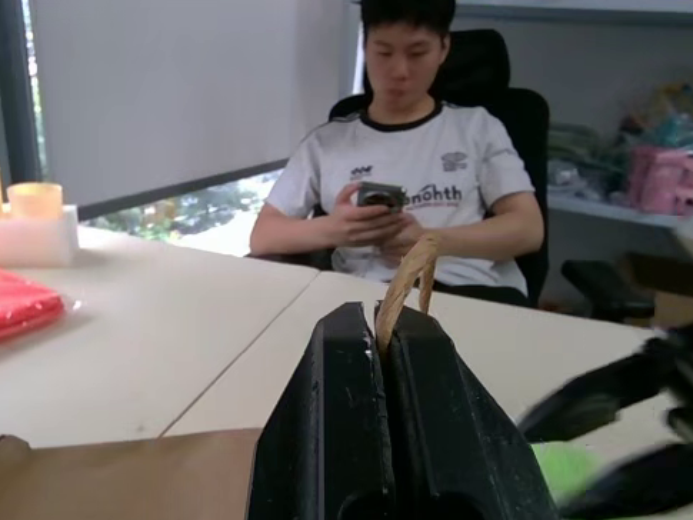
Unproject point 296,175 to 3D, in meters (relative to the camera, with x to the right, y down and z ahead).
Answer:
(-0.103, -0.173, 1.159)

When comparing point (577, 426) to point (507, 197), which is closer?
point (577, 426)

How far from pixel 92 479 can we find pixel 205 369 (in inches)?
9.29

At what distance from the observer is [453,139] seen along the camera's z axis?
1.13 meters

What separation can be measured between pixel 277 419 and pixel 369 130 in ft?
3.59

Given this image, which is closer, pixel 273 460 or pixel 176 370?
pixel 273 460

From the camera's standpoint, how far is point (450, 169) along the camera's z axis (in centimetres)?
112.0

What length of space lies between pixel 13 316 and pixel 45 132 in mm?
576

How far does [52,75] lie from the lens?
0.94 m

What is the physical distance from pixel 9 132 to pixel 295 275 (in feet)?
1.97

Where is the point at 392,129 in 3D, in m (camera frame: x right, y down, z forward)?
(0.087, -0.255, 1.125)

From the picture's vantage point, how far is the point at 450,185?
1.12 m

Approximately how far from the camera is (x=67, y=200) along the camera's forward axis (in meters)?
1.00

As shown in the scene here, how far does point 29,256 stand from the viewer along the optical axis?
24.42 inches

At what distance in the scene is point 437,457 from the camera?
0.06 metres

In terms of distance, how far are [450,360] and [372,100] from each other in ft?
3.74

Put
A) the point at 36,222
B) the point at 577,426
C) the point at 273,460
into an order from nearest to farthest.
the point at 273,460, the point at 577,426, the point at 36,222

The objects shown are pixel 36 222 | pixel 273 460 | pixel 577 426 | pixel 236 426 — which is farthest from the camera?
pixel 36 222

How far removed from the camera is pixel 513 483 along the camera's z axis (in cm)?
6.1

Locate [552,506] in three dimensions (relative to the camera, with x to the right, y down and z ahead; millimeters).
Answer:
(22, 27, 61)

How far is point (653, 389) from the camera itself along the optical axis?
0.26 meters

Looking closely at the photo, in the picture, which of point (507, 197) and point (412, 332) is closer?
point (412, 332)
